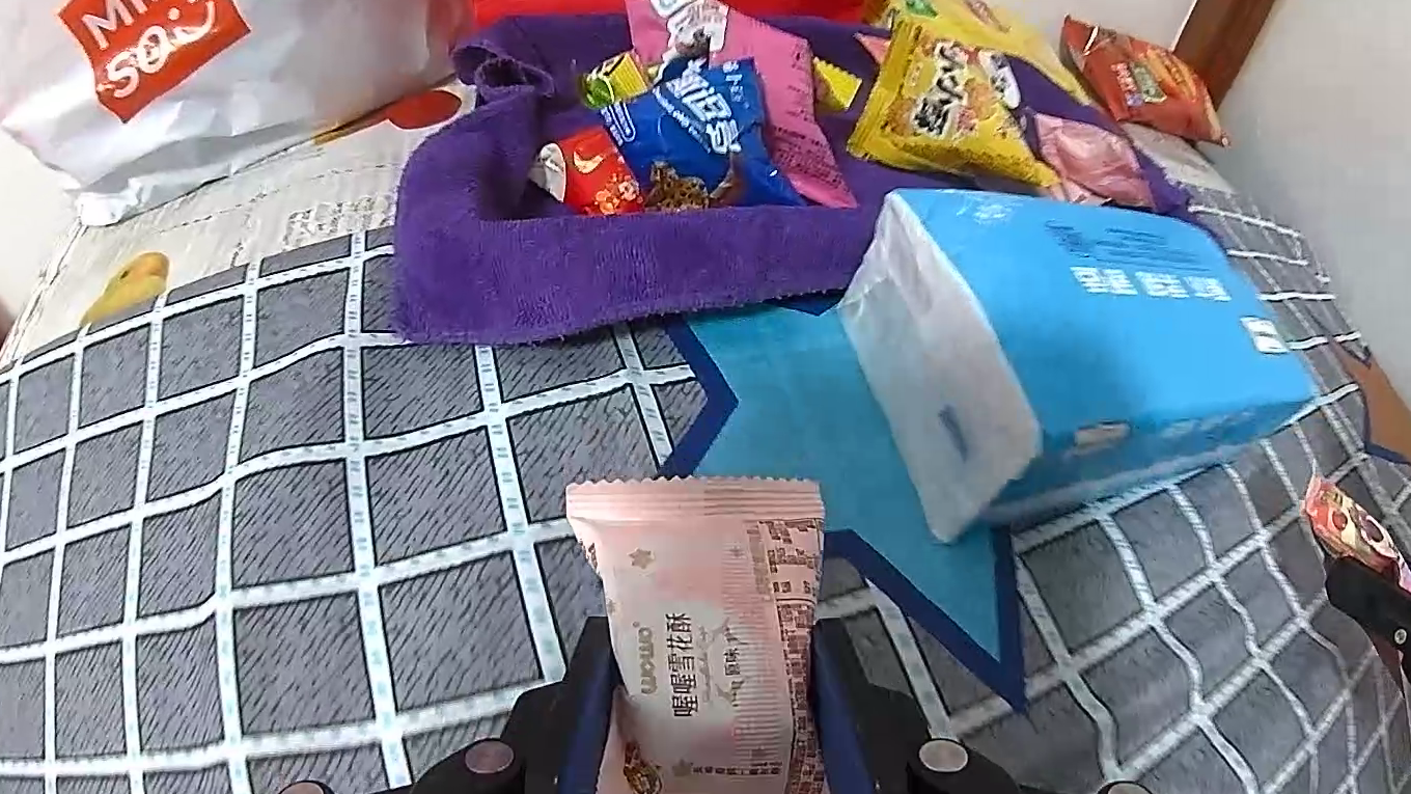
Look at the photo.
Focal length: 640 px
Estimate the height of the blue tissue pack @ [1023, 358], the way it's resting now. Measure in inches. 2.4 inches
